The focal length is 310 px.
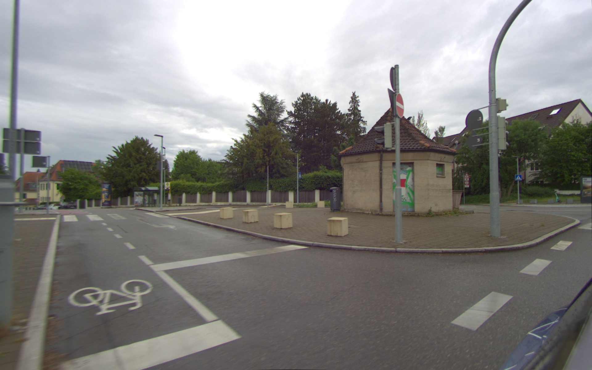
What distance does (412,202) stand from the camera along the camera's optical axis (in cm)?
1256

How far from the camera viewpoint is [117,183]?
47.8 metres

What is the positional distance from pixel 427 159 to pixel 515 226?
3.79m

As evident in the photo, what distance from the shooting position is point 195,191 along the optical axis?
40.2 meters

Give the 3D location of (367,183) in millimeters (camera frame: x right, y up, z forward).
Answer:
(3233, -79, 13140)

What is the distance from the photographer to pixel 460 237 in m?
7.94

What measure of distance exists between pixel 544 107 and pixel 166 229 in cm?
6188

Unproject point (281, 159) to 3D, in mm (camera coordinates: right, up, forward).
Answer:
(-1144, 2222, 31885)

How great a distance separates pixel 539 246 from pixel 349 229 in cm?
460

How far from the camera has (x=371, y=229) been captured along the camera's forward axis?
359 inches

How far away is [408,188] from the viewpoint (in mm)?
12624

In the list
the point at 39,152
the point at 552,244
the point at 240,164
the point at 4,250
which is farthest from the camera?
the point at 240,164

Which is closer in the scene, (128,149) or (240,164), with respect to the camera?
(240,164)

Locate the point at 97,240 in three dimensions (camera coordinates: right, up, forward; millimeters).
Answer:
(-5208, -1527, 8197)

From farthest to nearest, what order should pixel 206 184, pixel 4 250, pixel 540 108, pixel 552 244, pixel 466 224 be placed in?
pixel 540 108, pixel 206 184, pixel 466 224, pixel 552 244, pixel 4 250

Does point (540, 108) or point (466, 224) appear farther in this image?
point (540, 108)

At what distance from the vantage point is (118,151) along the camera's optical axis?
158ft

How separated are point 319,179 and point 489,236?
24.7m

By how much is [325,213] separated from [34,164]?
51.1 ft

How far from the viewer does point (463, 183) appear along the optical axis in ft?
155

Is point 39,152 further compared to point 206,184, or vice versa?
point 206,184

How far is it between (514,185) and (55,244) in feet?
153

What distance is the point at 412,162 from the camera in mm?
12620
